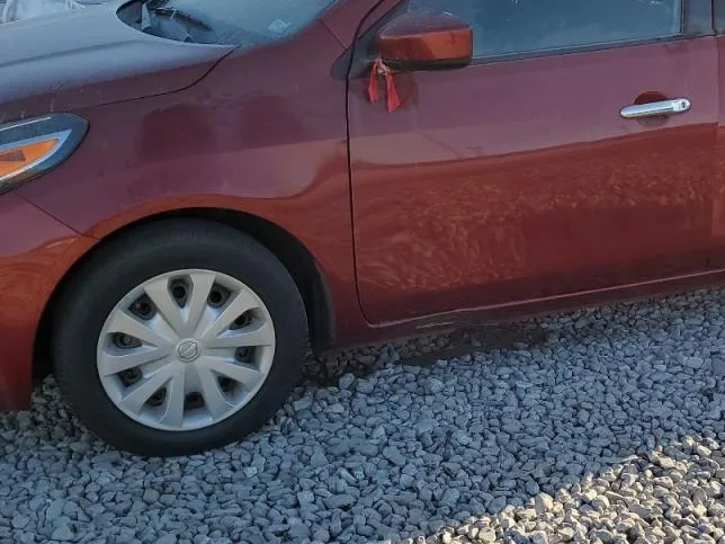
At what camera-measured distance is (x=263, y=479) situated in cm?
323

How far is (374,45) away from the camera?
323 centimetres

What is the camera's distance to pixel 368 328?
3.49m

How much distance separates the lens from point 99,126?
309cm

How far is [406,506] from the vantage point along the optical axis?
305 cm

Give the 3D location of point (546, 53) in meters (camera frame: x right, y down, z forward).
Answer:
(0.59, -0.70, 3.40)

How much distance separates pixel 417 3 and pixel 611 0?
2.33ft

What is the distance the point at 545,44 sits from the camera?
11.2 ft

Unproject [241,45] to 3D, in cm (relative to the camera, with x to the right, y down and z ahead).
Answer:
(-36, -69, 333)

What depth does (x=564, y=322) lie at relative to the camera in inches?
166

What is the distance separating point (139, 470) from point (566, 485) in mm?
1249

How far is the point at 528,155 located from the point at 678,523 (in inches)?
47.3

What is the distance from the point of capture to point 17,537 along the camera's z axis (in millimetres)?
2999

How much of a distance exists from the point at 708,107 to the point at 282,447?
5.86ft

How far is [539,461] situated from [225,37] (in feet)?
5.40

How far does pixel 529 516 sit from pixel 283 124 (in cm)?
131

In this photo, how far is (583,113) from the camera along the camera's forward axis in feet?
11.2

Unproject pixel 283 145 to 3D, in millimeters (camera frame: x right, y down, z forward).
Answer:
(-227, -368, 3181)
